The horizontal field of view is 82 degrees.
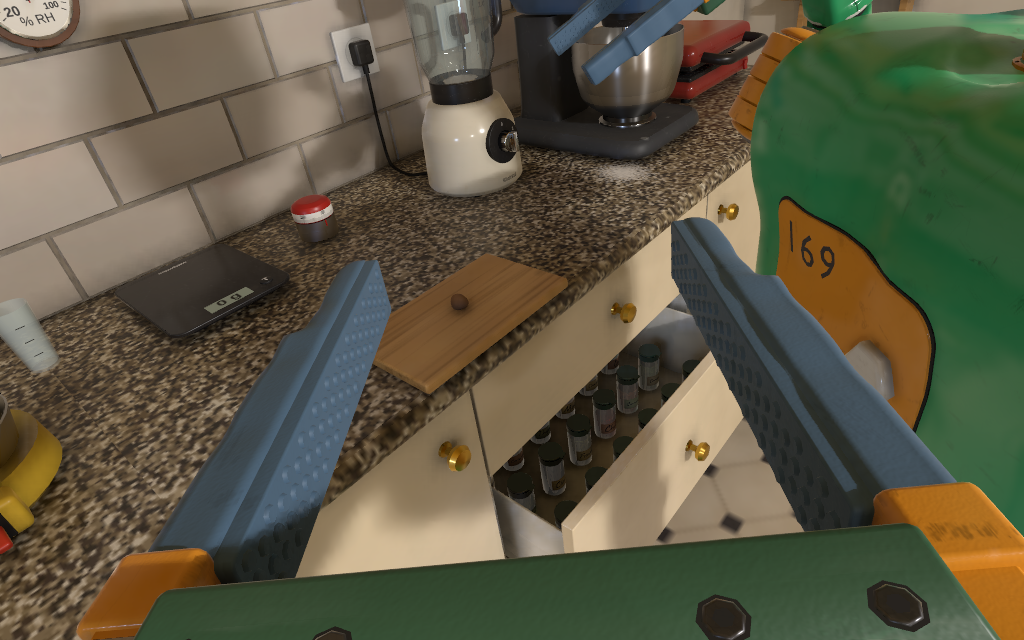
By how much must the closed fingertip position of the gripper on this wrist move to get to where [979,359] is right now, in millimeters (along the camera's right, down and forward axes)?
(160, 29, 40)

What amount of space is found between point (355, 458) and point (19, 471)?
293mm

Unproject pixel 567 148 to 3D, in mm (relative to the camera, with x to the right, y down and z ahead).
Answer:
(105, -325, 1122)

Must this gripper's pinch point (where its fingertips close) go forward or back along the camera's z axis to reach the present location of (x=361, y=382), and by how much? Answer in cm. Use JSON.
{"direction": "back", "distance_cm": 2.7}

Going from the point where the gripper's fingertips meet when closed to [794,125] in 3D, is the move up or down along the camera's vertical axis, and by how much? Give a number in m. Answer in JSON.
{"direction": "up", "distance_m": 0.087}

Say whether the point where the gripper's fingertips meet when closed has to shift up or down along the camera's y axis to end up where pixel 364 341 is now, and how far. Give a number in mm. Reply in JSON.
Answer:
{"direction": "down", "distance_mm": 20}

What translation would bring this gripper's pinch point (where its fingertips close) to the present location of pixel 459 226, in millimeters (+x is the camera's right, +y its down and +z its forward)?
(-86, -131, 756)

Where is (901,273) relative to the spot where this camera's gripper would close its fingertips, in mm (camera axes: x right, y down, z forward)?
(154, -4, 73)

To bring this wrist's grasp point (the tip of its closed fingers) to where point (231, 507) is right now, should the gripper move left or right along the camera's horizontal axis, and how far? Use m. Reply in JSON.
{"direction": "left", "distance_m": 0.046}

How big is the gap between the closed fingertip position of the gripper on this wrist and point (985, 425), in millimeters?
184

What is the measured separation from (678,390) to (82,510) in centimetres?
71.7

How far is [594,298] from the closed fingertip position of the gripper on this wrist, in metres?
0.677

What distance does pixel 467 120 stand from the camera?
0.943m

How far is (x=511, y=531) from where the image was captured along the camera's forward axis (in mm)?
880

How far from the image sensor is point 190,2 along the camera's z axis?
2.801ft

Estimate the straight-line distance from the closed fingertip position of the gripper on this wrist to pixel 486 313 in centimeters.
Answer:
52.0

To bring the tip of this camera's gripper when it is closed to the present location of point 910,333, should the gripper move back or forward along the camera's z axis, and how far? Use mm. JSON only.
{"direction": "forward", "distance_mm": 74}

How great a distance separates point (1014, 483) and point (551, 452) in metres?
0.791

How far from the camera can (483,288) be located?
733mm

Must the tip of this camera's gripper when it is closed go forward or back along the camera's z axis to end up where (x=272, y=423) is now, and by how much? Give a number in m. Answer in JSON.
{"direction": "back", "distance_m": 0.062}
